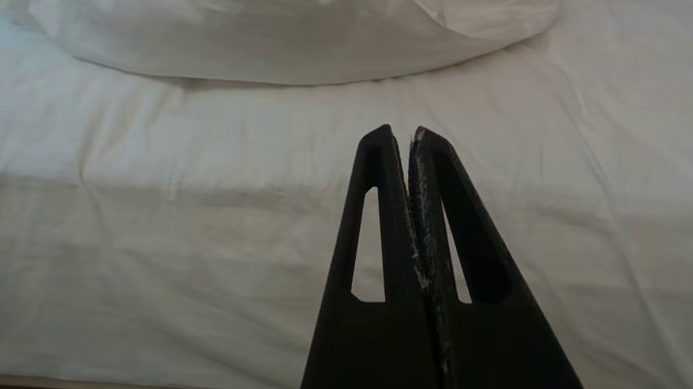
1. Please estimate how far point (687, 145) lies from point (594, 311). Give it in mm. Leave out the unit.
128
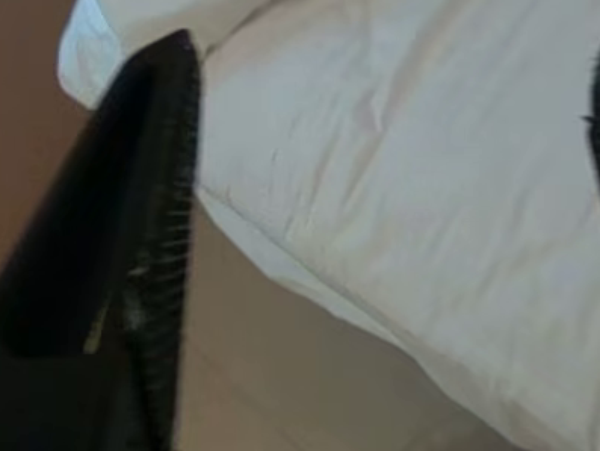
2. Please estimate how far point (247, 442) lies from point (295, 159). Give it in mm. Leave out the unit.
914
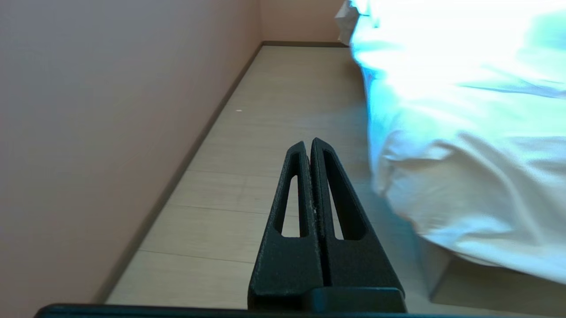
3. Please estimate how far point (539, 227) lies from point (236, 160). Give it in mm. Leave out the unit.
1018
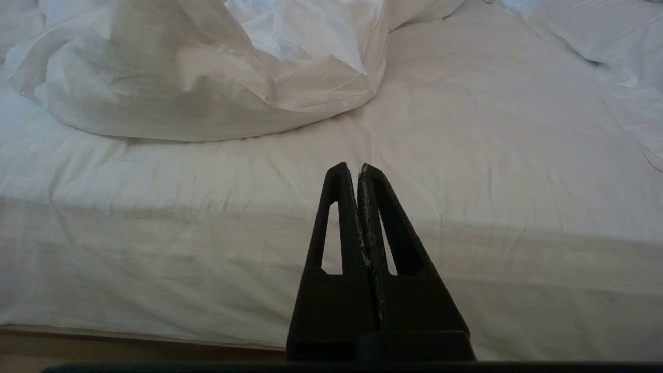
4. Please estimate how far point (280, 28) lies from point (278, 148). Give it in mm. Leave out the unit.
229
